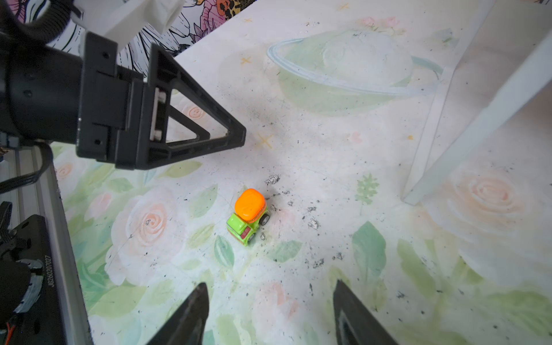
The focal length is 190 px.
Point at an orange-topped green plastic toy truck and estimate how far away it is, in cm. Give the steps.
Location: (250, 216)
Opposite edges: (235, 204), (259, 225)
Apparent size = √((259 − 235)² + (225 − 204)²) = 32 px
Real size ≈ 3.4 cm
Depth = focal length × real size / apparent size = 190 × 3.4 / 32 = 20.2 cm
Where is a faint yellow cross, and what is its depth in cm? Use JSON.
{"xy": [263, 139], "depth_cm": 26.7}
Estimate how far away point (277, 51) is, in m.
0.351
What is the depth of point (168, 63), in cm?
11.1
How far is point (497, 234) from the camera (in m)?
0.171
